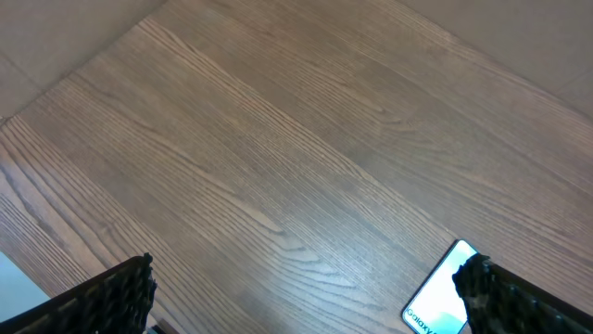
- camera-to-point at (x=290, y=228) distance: 46.1 cm
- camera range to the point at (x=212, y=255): 43.9 cm
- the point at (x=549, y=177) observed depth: 52.8 cm
